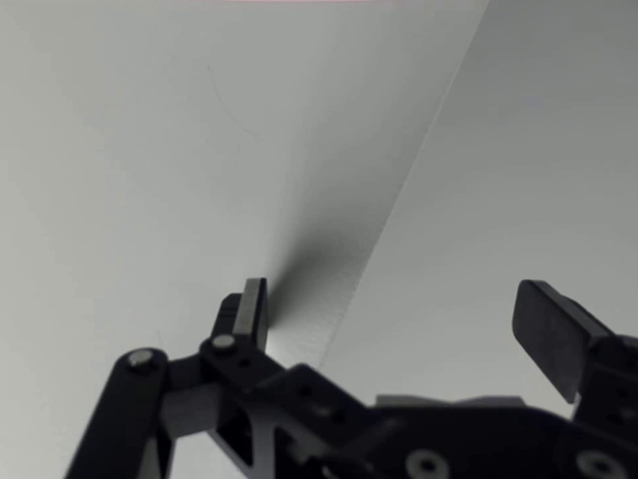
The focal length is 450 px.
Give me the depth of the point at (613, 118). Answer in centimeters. 76.0cm
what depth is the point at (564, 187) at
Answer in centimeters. 70.1cm
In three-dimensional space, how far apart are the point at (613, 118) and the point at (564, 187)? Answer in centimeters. 17.1cm
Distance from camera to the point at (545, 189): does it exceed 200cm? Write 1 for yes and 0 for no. 0
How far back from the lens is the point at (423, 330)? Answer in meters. 0.592m
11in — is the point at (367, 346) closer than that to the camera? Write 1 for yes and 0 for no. 0
